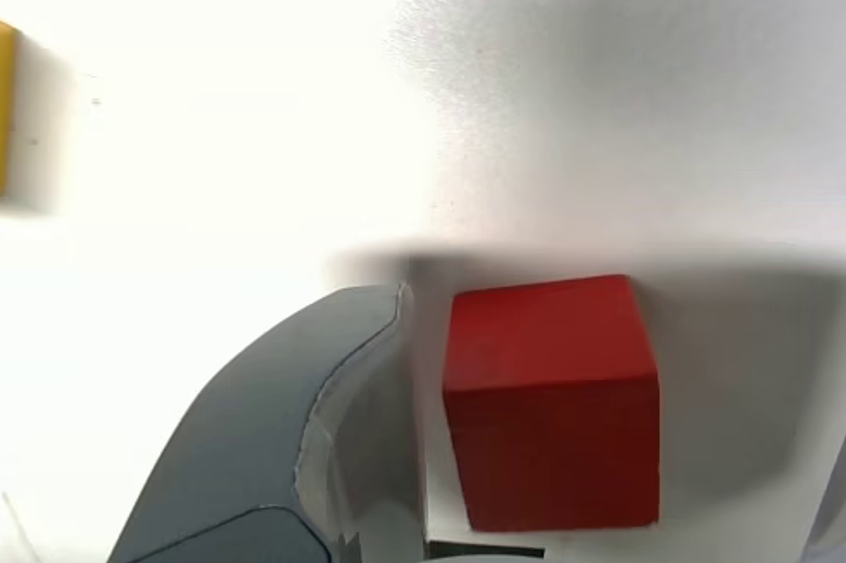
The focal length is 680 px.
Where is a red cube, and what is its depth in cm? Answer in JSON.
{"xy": [549, 370], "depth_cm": 12.9}
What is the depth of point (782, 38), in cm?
12.4
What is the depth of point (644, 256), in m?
0.150
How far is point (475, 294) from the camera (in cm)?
15.8
